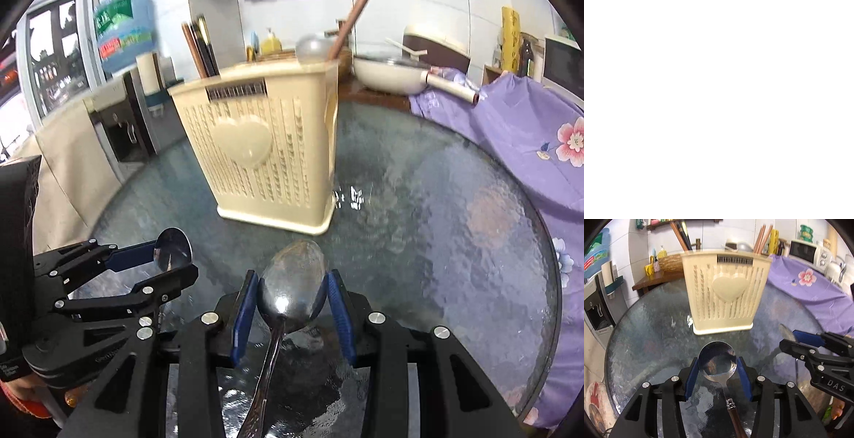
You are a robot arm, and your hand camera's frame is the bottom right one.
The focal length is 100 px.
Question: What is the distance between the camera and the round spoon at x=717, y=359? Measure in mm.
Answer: 115 mm

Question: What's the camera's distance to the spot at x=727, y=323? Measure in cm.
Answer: 20.8 cm

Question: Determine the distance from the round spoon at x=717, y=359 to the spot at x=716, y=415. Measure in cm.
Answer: 8.4 cm

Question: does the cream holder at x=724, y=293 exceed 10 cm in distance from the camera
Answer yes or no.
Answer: Yes

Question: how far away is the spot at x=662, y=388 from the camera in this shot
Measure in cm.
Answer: 6.1 cm

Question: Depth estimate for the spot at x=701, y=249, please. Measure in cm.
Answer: 81.3 cm

